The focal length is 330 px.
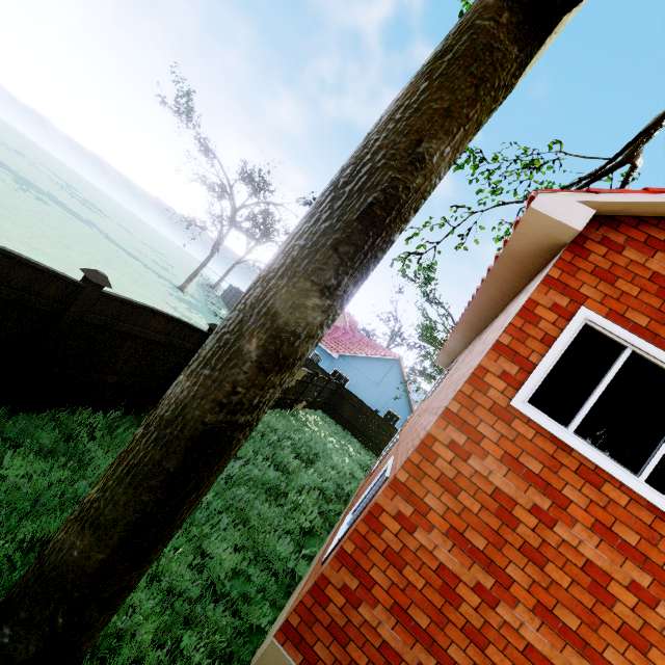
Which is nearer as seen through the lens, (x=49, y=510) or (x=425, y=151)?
(x=425, y=151)

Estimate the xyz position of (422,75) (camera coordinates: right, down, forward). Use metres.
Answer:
(0.52, -1.49, 1.93)

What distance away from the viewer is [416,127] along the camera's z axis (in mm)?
1852

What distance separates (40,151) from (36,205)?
6068 cm

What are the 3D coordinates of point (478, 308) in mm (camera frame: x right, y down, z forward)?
(3254, -544, 7410)

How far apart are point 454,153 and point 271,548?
675 cm

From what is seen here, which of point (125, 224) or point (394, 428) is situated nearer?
point (394, 428)

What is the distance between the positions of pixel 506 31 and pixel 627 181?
8.32 m

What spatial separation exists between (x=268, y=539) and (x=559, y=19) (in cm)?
774

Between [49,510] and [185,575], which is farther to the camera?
[185,575]

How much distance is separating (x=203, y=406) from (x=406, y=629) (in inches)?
136

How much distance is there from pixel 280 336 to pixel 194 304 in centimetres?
2697

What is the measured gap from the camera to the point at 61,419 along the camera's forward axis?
18.1 ft

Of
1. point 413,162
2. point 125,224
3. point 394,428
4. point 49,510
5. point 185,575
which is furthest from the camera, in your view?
point 125,224

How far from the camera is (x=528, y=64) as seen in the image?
2064mm

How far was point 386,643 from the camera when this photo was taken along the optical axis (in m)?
3.51

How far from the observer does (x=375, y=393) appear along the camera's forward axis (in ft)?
93.4

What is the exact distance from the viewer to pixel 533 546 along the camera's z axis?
3.42m

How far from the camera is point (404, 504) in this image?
12.3 ft

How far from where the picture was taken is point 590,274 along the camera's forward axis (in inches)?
153

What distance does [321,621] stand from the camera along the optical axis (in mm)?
3676

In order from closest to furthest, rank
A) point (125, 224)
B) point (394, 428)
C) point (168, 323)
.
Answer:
point (168, 323), point (394, 428), point (125, 224)

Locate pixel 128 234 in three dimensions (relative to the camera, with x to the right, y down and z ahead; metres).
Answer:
(-24.58, -11.82, 40.03)
